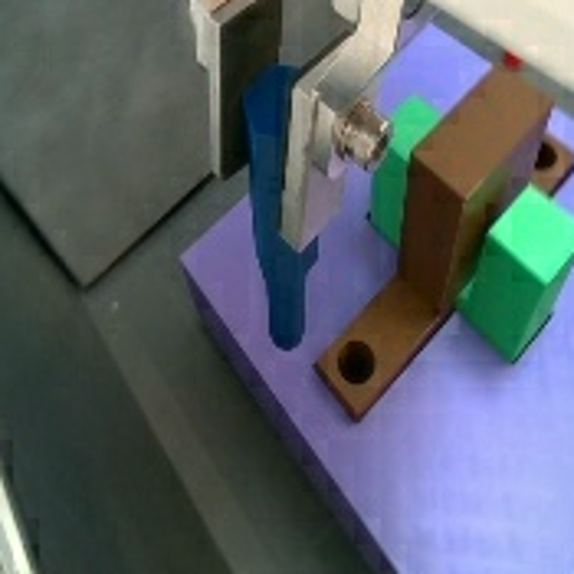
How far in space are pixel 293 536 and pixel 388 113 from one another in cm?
21.3

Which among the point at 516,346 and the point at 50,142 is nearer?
the point at 516,346

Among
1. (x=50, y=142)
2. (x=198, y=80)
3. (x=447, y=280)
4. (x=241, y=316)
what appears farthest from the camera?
(x=198, y=80)

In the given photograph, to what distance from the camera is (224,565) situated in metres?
0.288

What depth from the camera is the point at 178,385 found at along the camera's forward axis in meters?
0.341

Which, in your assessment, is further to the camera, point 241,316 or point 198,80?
point 198,80

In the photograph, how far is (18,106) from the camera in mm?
346

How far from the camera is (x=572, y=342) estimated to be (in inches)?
10.70

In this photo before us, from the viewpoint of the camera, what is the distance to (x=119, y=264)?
38.9cm

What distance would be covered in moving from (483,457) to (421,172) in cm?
10.6

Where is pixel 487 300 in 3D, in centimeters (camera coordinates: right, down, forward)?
(9.8, 0.5, 26.2)

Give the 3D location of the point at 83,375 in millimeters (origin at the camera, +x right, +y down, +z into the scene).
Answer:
(-119, 39, 290)

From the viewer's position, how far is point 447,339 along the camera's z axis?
0.915 ft

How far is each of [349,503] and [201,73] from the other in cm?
27.3

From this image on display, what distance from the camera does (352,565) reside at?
0.937 feet

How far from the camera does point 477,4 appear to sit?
0.068 meters

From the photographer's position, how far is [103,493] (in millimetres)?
224

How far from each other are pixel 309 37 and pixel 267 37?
32.2 cm

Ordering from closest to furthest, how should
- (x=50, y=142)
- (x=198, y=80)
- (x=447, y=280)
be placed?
1. (x=447, y=280)
2. (x=50, y=142)
3. (x=198, y=80)

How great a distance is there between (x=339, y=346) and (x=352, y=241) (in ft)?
0.194

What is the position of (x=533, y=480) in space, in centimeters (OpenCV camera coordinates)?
(11.2, 6.7, 24.5)

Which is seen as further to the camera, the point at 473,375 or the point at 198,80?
the point at 198,80

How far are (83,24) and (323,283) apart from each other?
0.229m
